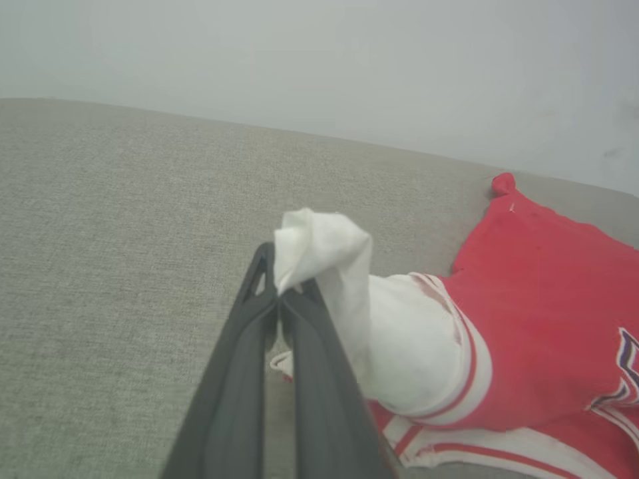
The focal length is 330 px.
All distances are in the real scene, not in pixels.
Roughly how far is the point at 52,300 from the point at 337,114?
0.540 meters

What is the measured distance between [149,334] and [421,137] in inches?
24.28

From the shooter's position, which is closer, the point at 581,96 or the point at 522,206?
the point at 522,206

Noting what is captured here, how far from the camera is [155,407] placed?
144 millimetres

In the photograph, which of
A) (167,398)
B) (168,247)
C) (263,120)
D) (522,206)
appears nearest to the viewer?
(167,398)

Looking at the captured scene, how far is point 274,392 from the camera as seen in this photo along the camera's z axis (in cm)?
16.2

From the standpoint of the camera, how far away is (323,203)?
28.9cm

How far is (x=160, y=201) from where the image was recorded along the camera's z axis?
0.794 feet

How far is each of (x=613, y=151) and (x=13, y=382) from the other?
99.9 centimetres

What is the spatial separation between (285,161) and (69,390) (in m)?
0.269

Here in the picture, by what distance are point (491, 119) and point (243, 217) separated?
596mm

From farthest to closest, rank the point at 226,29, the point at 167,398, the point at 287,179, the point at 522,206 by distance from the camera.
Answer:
the point at 226,29 → the point at 522,206 → the point at 287,179 → the point at 167,398

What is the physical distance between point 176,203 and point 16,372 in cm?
14.4

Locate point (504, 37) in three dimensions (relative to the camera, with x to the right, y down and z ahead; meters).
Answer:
(0.314, -0.344, 0.553)

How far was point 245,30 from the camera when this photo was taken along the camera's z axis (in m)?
0.495

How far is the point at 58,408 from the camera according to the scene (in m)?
0.133

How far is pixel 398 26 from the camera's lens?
1.711ft

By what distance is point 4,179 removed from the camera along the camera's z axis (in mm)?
223

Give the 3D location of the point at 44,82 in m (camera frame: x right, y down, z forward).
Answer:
(-0.477, -0.273, 0.498)

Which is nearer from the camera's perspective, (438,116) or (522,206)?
(522,206)

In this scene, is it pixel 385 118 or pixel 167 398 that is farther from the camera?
pixel 385 118

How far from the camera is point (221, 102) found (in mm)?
558

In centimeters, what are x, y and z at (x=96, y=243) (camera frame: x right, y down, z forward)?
(-14.5, 0.3, 19.7)
